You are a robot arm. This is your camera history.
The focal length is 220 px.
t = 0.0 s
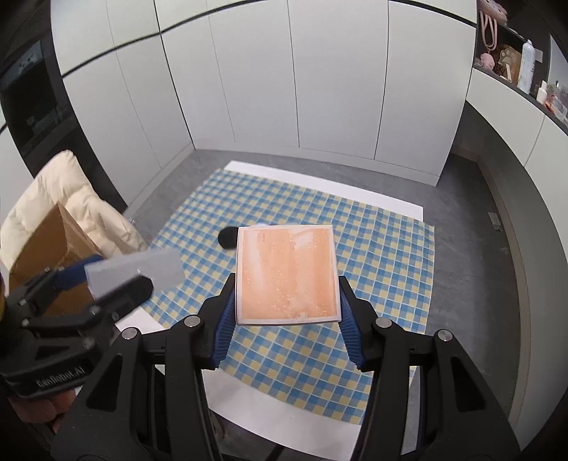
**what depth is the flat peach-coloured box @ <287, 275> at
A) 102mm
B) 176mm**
A) 102mm

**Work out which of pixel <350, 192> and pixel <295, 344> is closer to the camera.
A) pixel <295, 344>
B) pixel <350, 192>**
A) pixel <295, 344>

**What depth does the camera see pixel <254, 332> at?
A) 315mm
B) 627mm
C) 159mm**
A) 315mm

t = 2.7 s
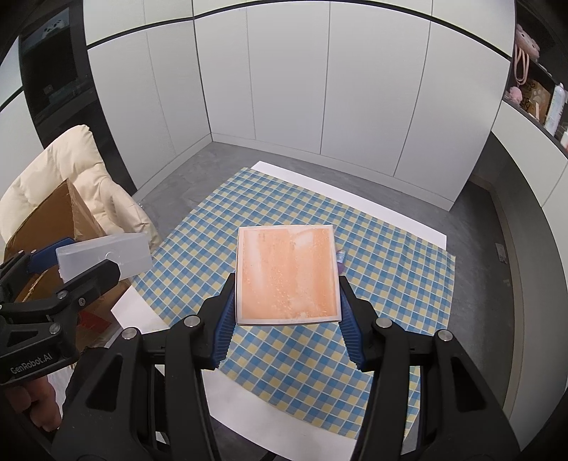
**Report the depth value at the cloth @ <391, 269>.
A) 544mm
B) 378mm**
B) 378mm

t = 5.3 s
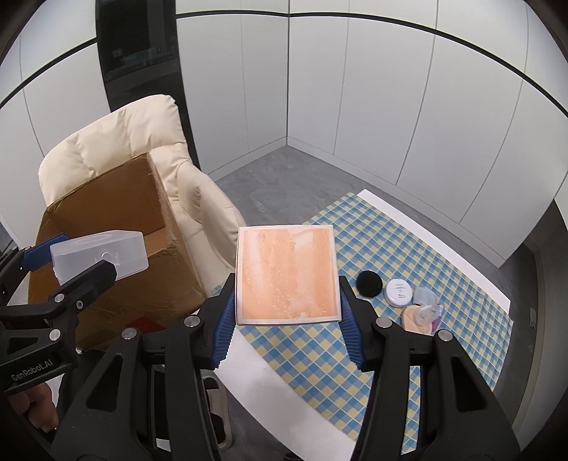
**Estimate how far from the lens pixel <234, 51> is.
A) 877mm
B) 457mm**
A) 877mm

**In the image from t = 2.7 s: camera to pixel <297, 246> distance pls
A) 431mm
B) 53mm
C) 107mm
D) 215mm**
C) 107mm

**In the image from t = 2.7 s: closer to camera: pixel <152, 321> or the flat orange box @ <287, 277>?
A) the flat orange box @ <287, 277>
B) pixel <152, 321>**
A) the flat orange box @ <287, 277>

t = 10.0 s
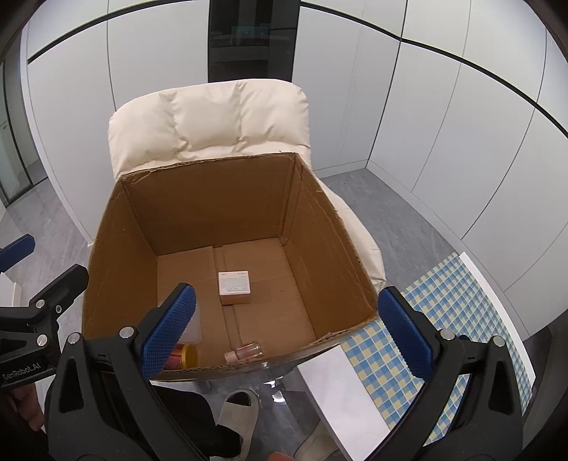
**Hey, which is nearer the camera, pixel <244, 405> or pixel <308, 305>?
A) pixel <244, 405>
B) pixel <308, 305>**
B) pixel <308, 305>

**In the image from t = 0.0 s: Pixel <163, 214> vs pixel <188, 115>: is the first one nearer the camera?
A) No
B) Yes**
B) Yes

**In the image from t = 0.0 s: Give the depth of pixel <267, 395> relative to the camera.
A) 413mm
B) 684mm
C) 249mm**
C) 249mm

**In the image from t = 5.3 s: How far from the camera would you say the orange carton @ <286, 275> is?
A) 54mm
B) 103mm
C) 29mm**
B) 103mm

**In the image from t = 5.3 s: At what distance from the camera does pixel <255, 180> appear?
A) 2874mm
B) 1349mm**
B) 1349mm

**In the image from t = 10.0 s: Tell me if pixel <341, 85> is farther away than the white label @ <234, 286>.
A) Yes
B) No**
A) Yes

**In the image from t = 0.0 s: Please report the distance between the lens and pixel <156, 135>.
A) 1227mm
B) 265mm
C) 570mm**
A) 1227mm

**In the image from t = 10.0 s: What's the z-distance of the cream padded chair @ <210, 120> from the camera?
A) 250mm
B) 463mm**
B) 463mm

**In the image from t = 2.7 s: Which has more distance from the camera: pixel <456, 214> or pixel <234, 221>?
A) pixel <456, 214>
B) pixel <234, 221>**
A) pixel <456, 214>

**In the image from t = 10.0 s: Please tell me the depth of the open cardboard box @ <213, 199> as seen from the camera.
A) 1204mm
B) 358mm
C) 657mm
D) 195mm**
B) 358mm

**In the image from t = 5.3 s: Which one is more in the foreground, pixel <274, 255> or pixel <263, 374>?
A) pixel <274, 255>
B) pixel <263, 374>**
A) pixel <274, 255>

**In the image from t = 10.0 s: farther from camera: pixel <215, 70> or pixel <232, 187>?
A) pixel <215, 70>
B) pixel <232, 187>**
A) pixel <215, 70>

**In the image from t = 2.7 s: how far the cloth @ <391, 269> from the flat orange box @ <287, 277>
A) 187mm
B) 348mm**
B) 348mm

